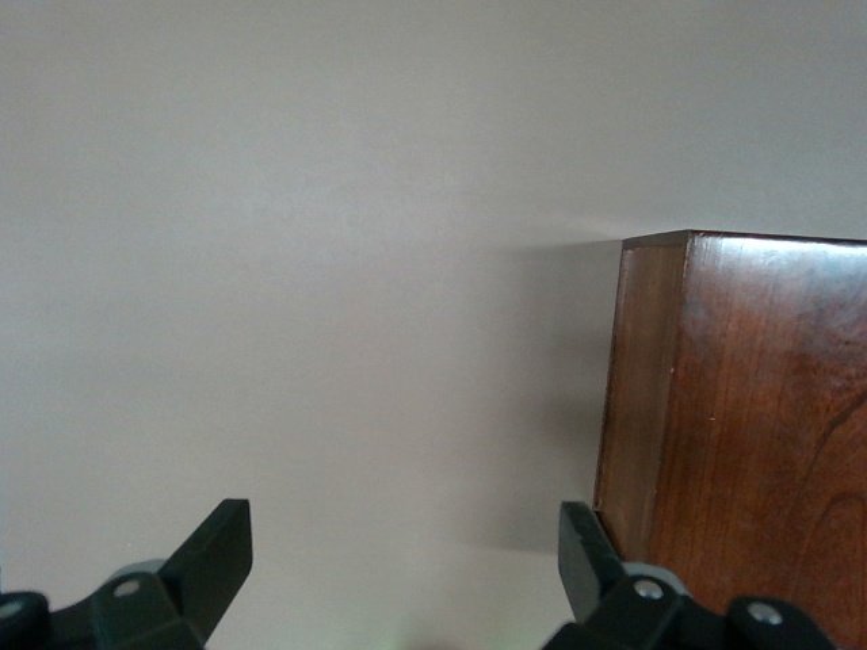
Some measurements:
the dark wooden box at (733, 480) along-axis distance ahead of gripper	264 mm
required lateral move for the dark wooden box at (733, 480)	right
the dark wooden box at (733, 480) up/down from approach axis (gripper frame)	down: 86 mm
